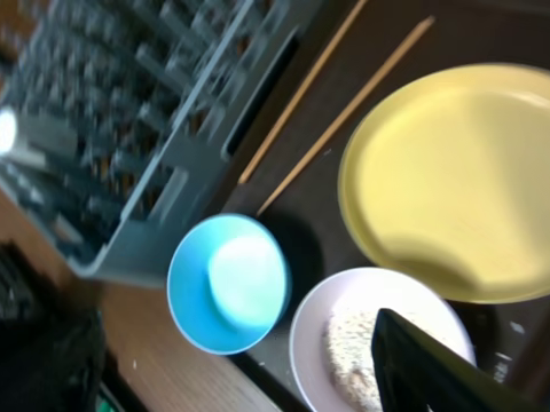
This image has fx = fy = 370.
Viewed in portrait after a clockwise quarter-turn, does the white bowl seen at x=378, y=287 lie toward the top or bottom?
Bottom.
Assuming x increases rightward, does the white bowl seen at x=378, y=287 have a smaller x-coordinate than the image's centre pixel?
No.
